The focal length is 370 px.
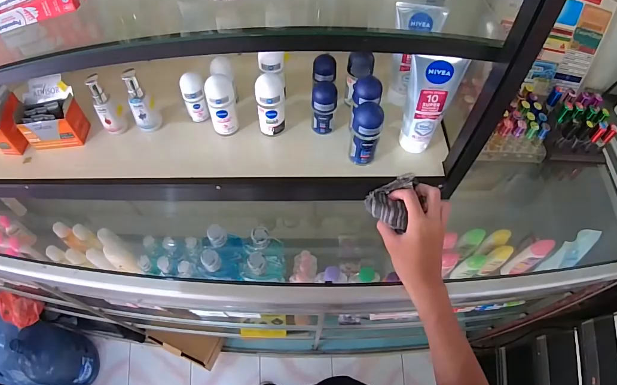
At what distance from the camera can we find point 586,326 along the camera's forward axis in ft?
2.325

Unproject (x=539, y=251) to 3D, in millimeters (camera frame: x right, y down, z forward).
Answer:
(452, 119, 614)

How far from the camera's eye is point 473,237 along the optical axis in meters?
0.668

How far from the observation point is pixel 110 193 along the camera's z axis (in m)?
0.788

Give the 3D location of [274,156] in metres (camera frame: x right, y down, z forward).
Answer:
(-0.050, -0.053, 0.545)

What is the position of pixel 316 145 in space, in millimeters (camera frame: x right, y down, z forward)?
(11, -70, 540)

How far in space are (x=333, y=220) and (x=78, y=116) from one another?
0.857 metres

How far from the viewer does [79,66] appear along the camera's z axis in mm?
464

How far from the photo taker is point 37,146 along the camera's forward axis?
511 millimetres

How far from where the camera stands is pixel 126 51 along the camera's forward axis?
462 mm

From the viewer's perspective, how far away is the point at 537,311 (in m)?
0.819

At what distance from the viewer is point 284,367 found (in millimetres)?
1324

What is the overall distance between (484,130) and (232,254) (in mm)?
469

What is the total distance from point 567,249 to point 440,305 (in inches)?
17.28

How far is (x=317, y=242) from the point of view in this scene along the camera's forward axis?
3.862 feet
